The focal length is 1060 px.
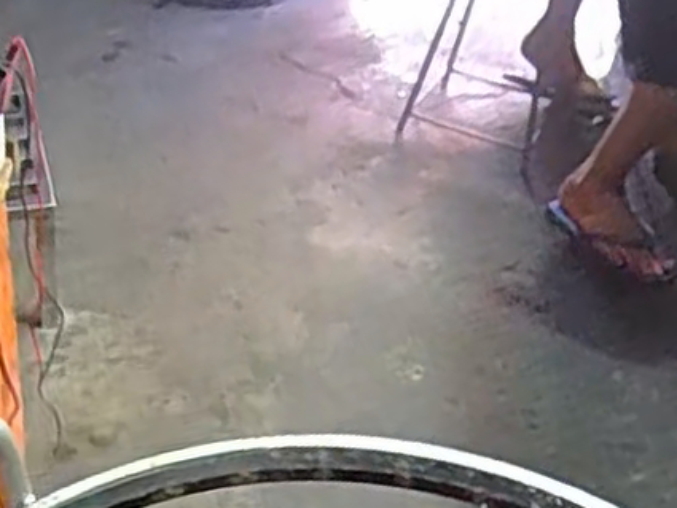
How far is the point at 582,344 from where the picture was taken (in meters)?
1.63

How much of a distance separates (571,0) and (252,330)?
1.00m

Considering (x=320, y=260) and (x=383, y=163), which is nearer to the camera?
(x=320, y=260)

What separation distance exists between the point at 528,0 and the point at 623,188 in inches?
21.04

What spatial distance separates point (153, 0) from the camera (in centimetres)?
240.4

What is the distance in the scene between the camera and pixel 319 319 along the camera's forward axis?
1.59 m

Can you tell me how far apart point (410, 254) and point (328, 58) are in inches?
27.76

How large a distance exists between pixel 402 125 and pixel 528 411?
74.0cm

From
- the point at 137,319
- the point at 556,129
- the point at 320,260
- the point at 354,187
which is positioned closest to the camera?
the point at 137,319

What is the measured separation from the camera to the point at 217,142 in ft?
6.36

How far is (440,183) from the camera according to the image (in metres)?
1.95

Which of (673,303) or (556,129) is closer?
(673,303)

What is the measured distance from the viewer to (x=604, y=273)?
70.71 inches

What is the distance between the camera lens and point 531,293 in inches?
67.37

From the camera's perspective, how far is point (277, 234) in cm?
174.5

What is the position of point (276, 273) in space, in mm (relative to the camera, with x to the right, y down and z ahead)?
(-99, 30, 1669)

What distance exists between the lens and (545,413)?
152.9cm

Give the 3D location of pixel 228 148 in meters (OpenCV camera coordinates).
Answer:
(-0.202, -0.192, 1.930)

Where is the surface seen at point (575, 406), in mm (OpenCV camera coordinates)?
(336, 218, 1539)

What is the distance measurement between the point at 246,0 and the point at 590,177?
993 millimetres

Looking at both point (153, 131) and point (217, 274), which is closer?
point (217, 274)

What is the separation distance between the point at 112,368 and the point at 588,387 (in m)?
0.68

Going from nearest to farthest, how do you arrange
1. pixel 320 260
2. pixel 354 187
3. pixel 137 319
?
pixel 137 319 < pixel 320 260 < pixel 354 187
